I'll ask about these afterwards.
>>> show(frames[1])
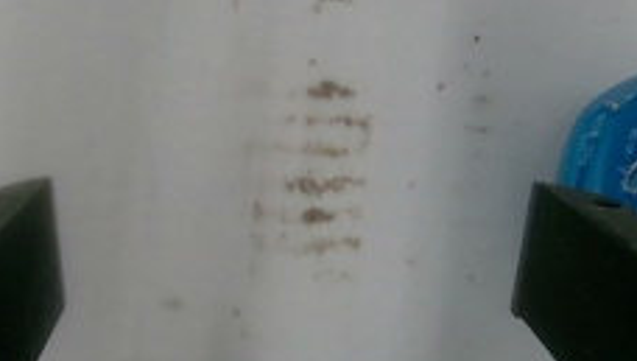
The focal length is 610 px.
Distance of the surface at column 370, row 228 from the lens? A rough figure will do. Somewhere near 22 cm.
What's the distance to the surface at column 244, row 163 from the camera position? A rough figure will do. Looks like 22 cm.
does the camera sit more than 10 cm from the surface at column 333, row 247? Yep.
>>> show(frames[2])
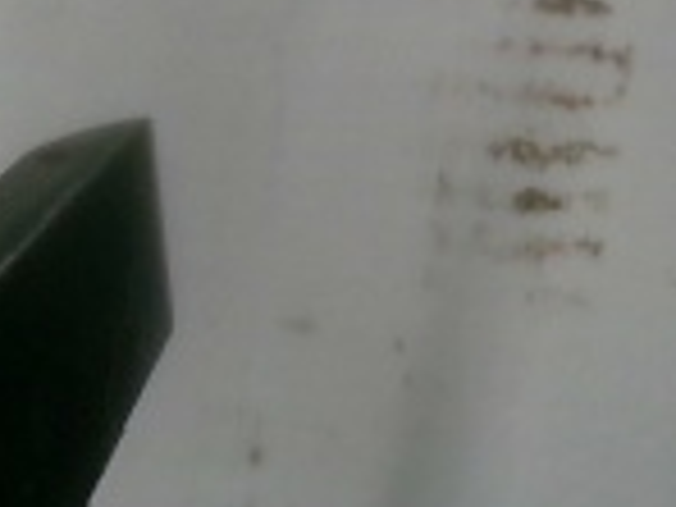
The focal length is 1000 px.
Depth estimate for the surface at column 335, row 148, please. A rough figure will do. Around 23 cm.
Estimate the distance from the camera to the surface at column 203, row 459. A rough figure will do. Maybe 24 cm.
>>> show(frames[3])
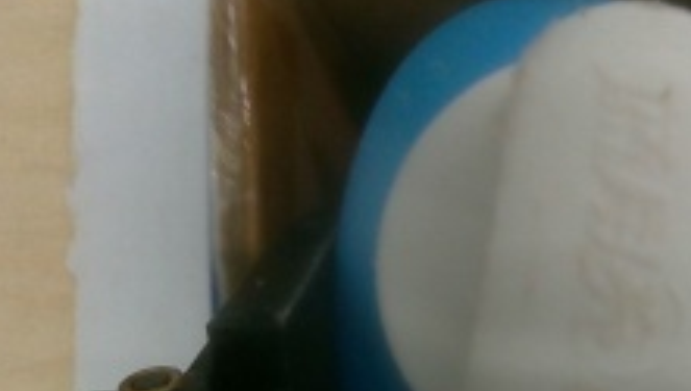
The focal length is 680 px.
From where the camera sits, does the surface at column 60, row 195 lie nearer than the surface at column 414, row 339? Nope.
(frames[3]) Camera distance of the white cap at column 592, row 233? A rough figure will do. Close to 6 cm.
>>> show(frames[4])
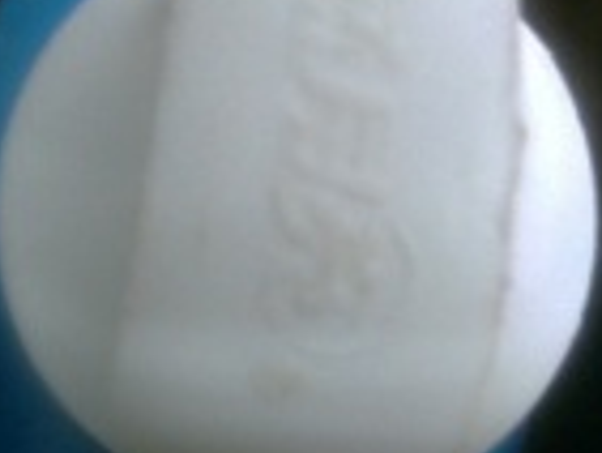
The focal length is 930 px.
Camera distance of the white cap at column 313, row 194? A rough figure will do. I'd estimate 6 cm.
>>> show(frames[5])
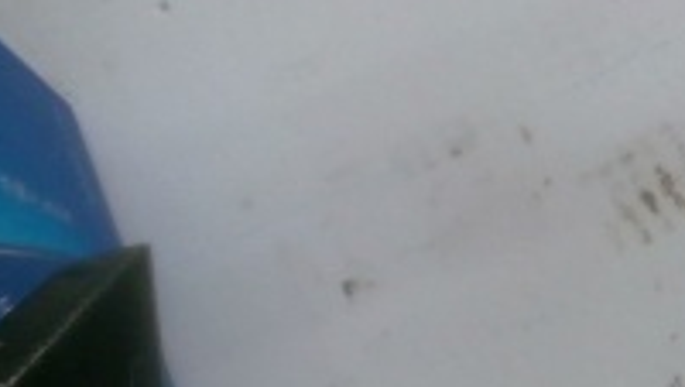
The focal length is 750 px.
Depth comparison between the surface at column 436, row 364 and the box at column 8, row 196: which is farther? The surface at column 436, row 364 is further.
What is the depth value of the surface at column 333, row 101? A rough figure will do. Around 34 cm.
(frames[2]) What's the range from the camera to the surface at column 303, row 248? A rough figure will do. 23 cm, roughly.
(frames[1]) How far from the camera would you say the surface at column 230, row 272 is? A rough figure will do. Around 21 cm.
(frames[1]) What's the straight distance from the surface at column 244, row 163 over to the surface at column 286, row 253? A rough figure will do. My estimate is 4 cm.
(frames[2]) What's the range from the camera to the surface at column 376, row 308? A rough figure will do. Around 23 cm.
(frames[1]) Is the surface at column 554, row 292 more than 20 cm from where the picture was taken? Nope.
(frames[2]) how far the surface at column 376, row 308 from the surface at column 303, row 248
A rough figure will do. The distance is about 2 cm.
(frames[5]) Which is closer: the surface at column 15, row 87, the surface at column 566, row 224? Closer: the surface at column 15, row 87
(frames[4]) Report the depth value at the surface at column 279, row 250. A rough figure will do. Estimated at 6 cm.
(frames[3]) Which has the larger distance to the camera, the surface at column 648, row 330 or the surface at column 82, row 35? I'd go with the surface at column 82, row 35.
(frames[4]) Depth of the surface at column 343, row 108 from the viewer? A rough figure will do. Depth: 6 cm.
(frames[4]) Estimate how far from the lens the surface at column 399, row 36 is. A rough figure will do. About 6 cm from the camera.
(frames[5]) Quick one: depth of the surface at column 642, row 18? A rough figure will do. Approximately 34 cm.
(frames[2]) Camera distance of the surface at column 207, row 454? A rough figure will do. The camera is 24 cm from the surface at column 207, row 454.
